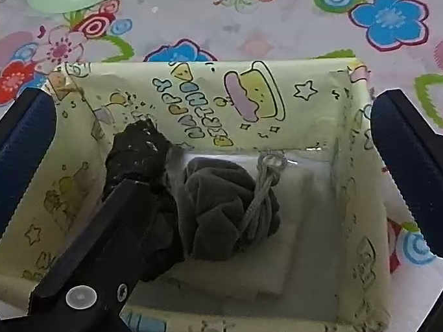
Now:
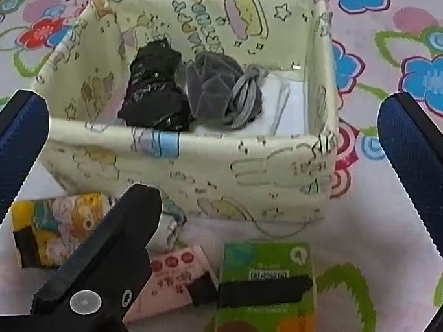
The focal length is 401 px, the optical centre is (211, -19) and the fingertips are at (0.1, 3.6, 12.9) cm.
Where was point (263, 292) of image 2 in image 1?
out of view
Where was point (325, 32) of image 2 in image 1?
[370, 140]
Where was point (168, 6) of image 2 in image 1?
[147, 85]
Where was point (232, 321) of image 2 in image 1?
out of view
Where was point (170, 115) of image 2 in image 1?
[158, 250]
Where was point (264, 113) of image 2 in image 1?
[282, 227]
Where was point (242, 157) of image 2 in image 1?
out of view
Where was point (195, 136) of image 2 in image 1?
[190, 327]
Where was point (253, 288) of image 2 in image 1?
out of view
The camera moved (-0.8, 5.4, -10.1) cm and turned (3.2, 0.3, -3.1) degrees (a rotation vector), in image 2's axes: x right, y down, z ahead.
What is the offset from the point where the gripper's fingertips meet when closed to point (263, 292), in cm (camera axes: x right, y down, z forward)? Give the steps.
In image 1: out of view, so can't triangulate
Estimated depth ≈ 17.6 cm
Right of the camera ≈ 3.0 cm
Down from the camera ≈ 17.8 cm
Offset = (right, down, depth) − fingertips = (3.0, 17.8, 17.6) − (0.1, 3.6, 12.9) = (2.9, 14.2, 4.7) cm
Would the fingertips close on that exact spot? no
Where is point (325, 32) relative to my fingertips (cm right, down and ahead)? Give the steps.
In image 1: (370, 140)
Lens distortion: too large to triangulate
Estimated depth ≈ 26.5 cm
Right of the camera ≈ 7.8 cm
Down from the camera ≈ 3.5 cm
Offset = (right, down, depth) − fingertips = (7.8, 3.5, 26.5) − (0.1, 3.6, 12.9) = (7.7, -0.1, 13.6) cm
Would the fingertips close on that exact spot? no
